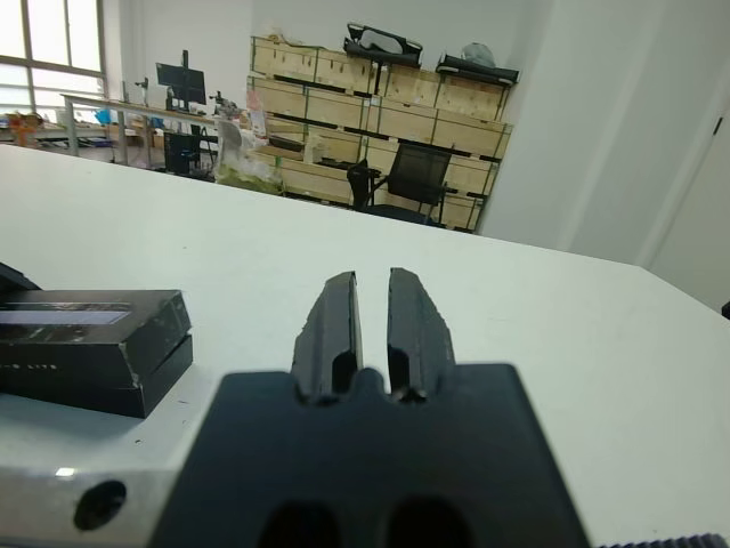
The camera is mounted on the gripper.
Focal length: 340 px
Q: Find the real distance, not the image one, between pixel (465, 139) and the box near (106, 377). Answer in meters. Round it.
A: 2.9 meters.
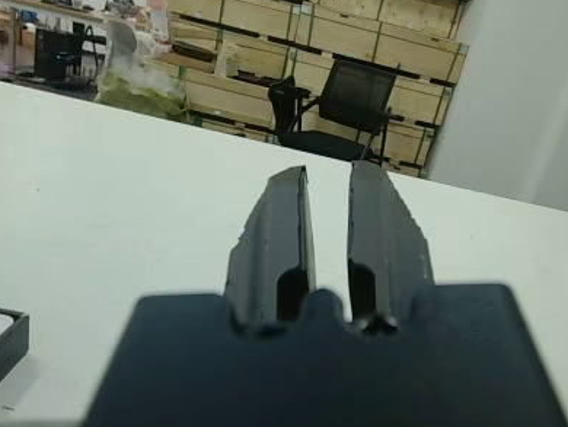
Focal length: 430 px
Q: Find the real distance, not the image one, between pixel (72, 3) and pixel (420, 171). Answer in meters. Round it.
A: 2.8 meters.
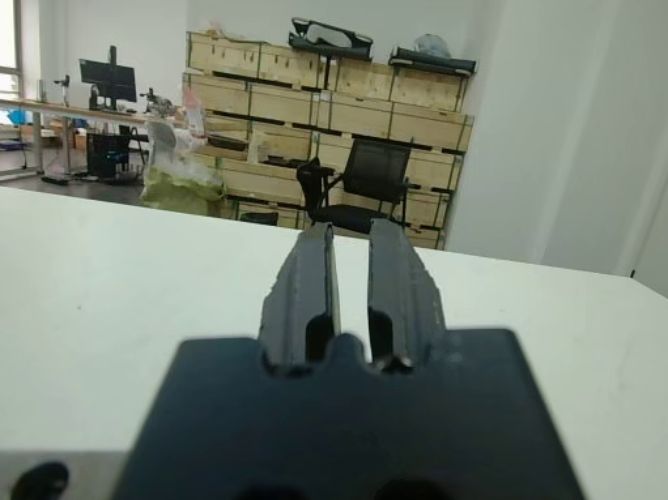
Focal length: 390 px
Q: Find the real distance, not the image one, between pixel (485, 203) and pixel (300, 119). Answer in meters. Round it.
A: 1.5 meters.
